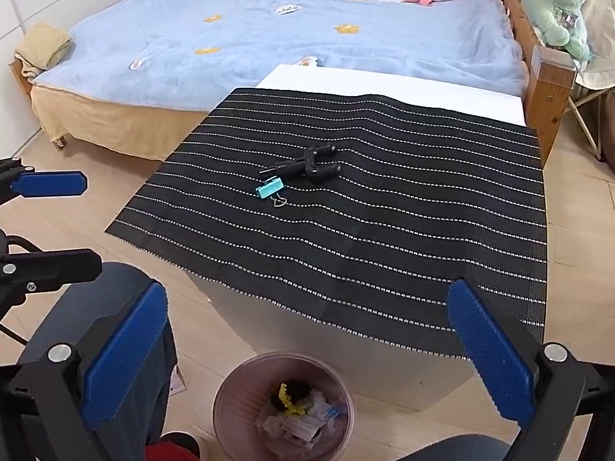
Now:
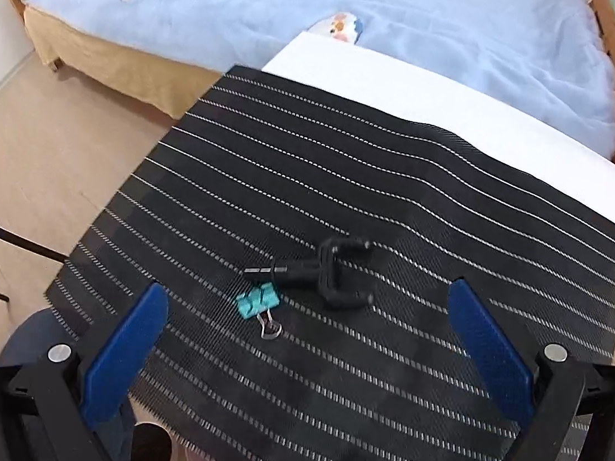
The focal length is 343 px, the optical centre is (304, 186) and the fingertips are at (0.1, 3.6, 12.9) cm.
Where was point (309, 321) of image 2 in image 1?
[304, 194]
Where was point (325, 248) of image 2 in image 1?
[308, 151]
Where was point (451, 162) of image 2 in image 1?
[385, 109]
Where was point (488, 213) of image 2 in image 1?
[413, 130]
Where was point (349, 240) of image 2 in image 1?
[323, 147]
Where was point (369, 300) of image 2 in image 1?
[339, 170]
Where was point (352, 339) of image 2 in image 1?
[332, 195]
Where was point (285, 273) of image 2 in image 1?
[284, 167]
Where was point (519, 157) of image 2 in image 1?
[434, 102]
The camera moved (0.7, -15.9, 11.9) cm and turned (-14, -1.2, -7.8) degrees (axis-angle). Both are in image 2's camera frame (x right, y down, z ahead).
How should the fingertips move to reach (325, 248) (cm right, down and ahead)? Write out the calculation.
In image 1: (308, 151)
Lens distortion: small
Corrected for the turn = (308, 151) rotated by (14, 1.2, 7.8) degrees = (327, 64)
Shift in y = 64 - 248 = -184 px
Pixels from centre = 64 - 186 = -122 px
Depth = (focal length · move down - pixels from centre · move ahead) / shift = (343 · (-15.9) - (-122) · 11.9) / (-184) = (-5453.7 - (-1451.8)) / (-184) = -4001.9 / (-184) = 21.7 cm
Right of the camera = (x - centre x) · depth / focal length = (325 - 304) · 21.7 / 343 = 1.3 cm
Down from the camera = (y - centre y) · depth / focal length = (248 - 186) · 21.7 / 343 = 3.9 cm
From the fingertips = (right, down, depth) - fingertips = (1.3, 3.9, 21.7) - (0.1, 3.6, 12.9) = (1.2, 0.3, 8.8) cm
Would closing now pinch that exact spot? no
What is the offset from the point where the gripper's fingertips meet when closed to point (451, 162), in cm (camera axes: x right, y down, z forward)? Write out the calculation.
In image 1: (385, 109)
Lens distortion: small
Corrected for the turn = (385, 109) rotated by (14, 1.2, 7.8) degrees = (417, 27)
Shift in y = 27 - 162 = -135 px
Pixels from centre = 27 - 186 = -159 px
Depth = (focal length · move down - pixels from centre · move ahead) / shift = (343 · (-15.9) - (-159) · 11.9) / (-135) = (-5453.7 - (-1892.1)) / (-135) = -3561.6 / (-135) = 26.4 cm
Right of the camera ≈ 12.1 cm
Down from the camera ≈ -2.0 cm
From the fingertips = (right, down, depth) - fingertips = (12.1, -2.0, 26.4) - (0.1, 3.6, 12.9) = (12.0, -5.6, 13.5) cm
Would closing now pinch that exact spot? no
